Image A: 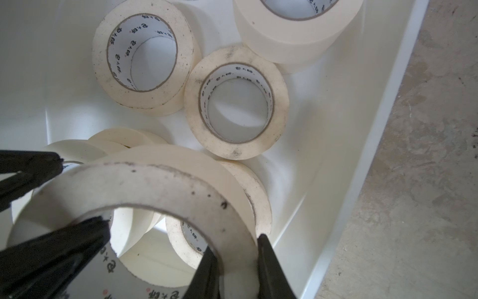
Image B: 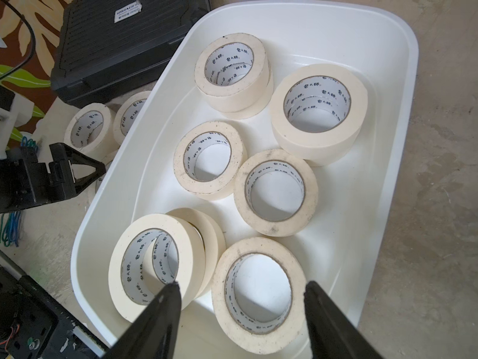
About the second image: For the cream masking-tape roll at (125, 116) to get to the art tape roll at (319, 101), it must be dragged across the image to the right.
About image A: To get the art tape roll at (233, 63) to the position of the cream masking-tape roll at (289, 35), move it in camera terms 48 mm to the right, 3 mm up and 37 mm back.
